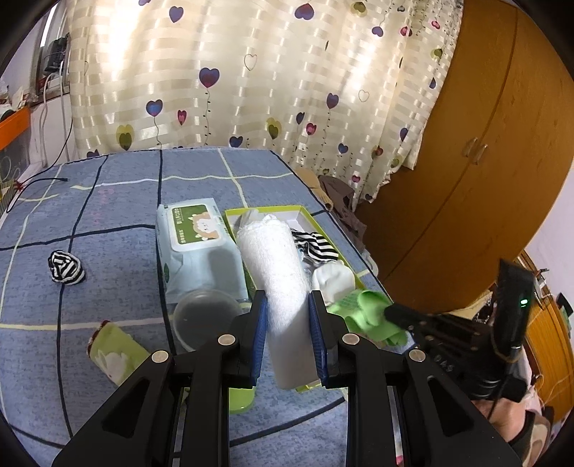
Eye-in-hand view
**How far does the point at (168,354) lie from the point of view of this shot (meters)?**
It's roughly 0.065 m from the lens.

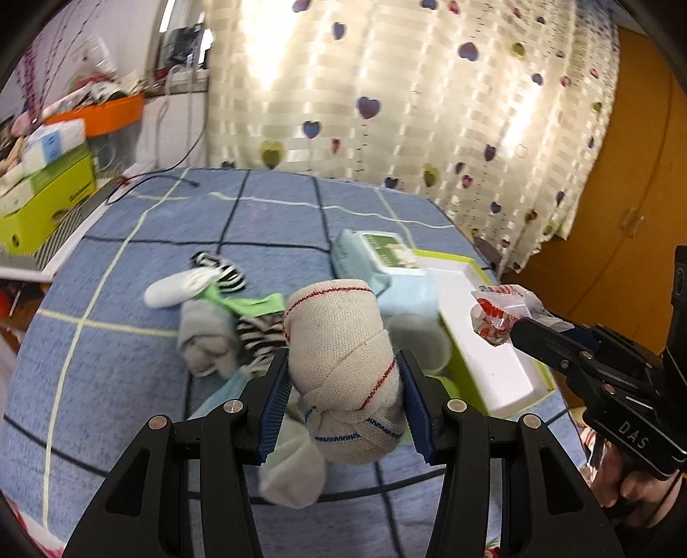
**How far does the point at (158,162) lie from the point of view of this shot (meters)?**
It's roughly 0.571 m from the lens.

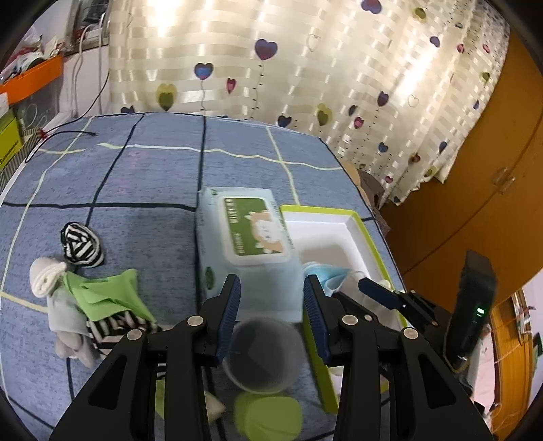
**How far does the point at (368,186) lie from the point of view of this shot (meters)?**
It's roughly 0.861 m from the lens.

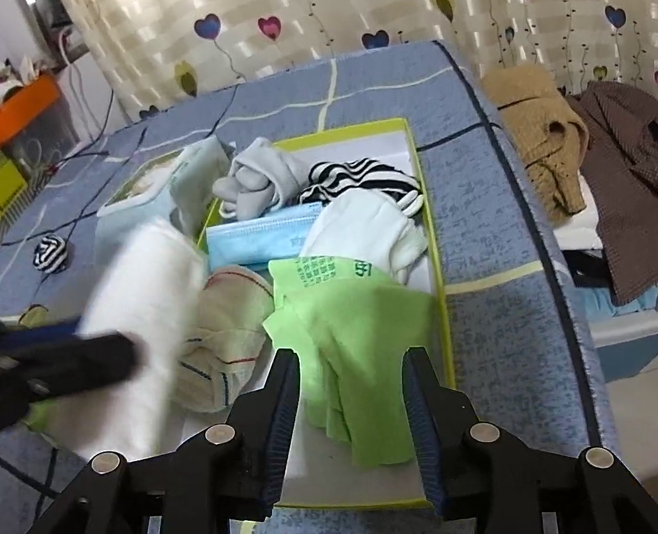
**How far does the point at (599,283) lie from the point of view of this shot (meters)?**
It's roughly 0.495 m from the lens.

